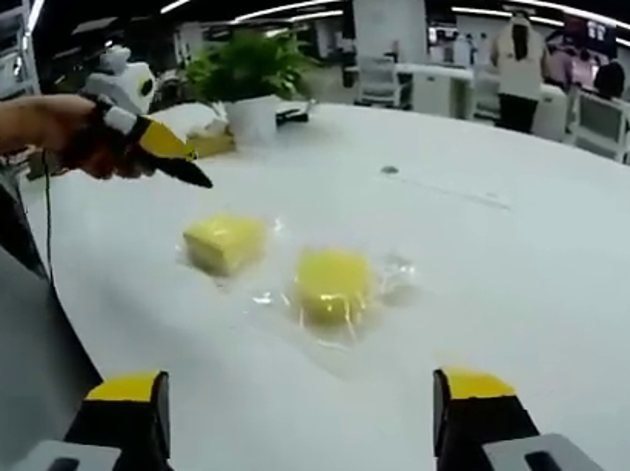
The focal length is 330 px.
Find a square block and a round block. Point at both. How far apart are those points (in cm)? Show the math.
Square block: pixel (223, 241), depth ≈ 38.9 cm
Round block: pixel (331, 284), depth ≈ 31.1 cm
Offset in the image plane ≈ 12.9 cm
Depth offset = 38.9 - 31.1 = 7.8 cm
Total distance = √(offset in the image plane² + depth offset²) = √(12.9² + 7.8²) = 15.1 cm
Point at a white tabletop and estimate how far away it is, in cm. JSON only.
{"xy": [573, 284], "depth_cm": 29.9}
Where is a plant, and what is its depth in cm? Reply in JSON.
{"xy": [251, 77], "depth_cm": 76.5}
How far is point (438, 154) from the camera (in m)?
0.695
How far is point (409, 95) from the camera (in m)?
3.022
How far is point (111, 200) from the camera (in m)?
0.659
